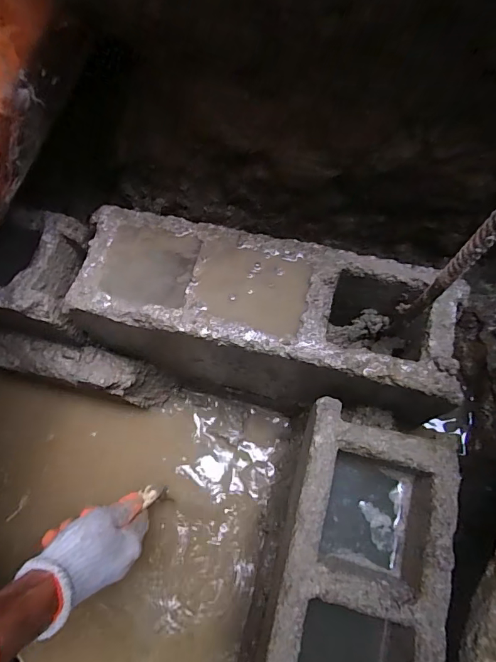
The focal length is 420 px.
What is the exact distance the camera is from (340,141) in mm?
377

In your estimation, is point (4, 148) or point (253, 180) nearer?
point (4, 148)

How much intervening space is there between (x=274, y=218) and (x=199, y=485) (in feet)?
1.231

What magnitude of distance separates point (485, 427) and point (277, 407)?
24.8 cm

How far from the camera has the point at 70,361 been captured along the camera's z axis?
526 millimetres

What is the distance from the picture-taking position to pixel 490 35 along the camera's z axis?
0.969 feet

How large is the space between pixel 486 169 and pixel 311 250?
16.0 centimetres

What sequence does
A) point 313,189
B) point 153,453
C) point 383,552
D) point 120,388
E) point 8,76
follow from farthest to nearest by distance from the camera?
point 153,453, point 120,388, point 313,189, point 383,552, point 8,76

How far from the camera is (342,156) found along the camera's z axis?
1.264ft

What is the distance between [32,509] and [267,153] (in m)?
0.550

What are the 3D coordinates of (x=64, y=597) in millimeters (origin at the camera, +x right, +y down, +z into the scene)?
(-166, 241, 379)

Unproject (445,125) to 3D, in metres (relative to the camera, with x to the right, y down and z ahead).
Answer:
(0.161, -0.167, 0.341)

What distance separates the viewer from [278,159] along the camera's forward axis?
1.329ft

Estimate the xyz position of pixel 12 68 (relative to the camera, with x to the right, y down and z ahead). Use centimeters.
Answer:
(-16.7, -18.5, 29.6)

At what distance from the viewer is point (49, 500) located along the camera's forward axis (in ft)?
1.908

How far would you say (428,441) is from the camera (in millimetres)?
335

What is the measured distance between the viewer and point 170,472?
594 mm

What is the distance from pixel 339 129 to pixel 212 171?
136 millimetres

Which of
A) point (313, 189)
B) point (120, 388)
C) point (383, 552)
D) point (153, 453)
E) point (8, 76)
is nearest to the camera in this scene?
point (8, 76)

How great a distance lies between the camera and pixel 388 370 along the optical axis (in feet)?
1.171

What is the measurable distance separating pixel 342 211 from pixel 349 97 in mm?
119

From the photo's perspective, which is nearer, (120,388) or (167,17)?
(167,17)
